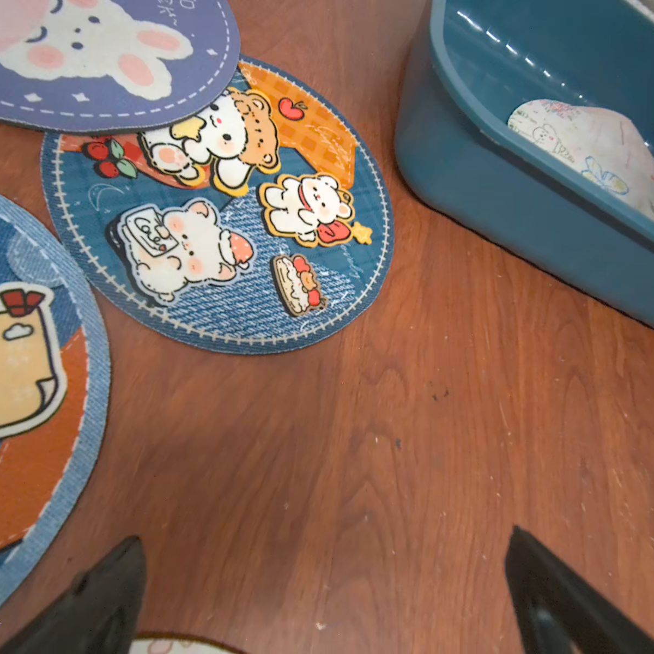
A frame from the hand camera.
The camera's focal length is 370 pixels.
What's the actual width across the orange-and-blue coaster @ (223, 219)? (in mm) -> 172 millimeters.
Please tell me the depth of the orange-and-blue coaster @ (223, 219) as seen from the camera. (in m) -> 0.185 meters.
